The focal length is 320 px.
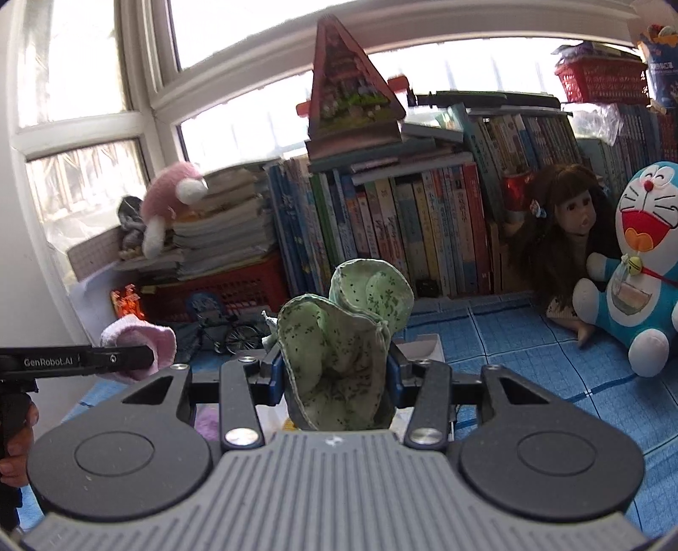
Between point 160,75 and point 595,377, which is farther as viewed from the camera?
point 160,75

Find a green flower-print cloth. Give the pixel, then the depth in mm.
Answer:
[339,339], 121 mm

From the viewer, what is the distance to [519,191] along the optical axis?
42.6 cm

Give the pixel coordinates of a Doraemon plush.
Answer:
[635, 263]

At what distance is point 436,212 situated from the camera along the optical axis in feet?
1.667

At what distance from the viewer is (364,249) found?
0.548 meters

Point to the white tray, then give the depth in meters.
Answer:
[423, 345], 0.396 meters

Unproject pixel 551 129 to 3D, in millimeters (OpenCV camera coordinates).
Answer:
(383, -252, 425)

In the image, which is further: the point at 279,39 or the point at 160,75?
the point at 160,75

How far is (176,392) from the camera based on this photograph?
0.070 m

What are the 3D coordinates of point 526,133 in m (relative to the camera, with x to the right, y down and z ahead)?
(0.333, -0.240, 0.441)

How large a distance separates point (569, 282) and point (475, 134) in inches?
10.87

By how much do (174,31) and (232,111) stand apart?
377 mm

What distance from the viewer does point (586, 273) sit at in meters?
0.345

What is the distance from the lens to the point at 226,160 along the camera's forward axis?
75.4cm

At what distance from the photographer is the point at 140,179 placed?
2.346ft

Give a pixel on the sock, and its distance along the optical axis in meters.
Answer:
[139, 339], 0.207 meters

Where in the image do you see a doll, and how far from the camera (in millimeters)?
(559, 237), 363 millimeters

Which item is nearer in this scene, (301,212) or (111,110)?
(301,212)

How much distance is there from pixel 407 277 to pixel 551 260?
0.257 meters

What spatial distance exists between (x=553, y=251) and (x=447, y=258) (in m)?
0.198

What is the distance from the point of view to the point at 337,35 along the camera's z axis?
0.463 meters
